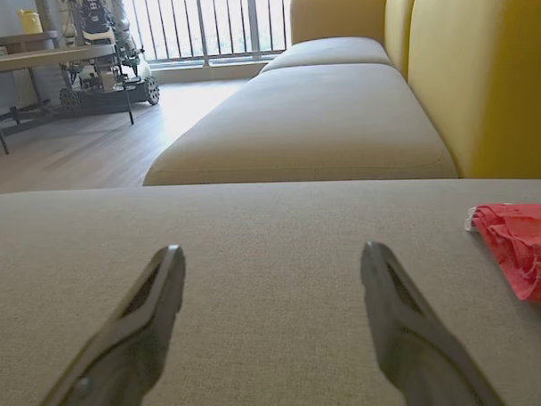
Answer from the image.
<question>Along the viewing direction, how far away is the spot at pixel column 451, row 59?</question>
<answer>About 35.4 inches.</answer>
<question>How far back from the lens is the spot at pixel column 172, row 120?</question>
<answer>Roughly 110.1 inches.</answer>
<question>Say the depth of the spot at pixel column 430, row 250.</question>
<answer>It's about 14.6 inches away.</answer>
<question>Is the camera closer to the spot at pixel column 372, row 74 than to the spot at pixel column 144, row 353?</question>
<answer>no</answer>
<question>Guess how far the spot at pixel column 13, row 290 is from the lens.</question>
<answer>About 14.9 inches from the camera.</answer>
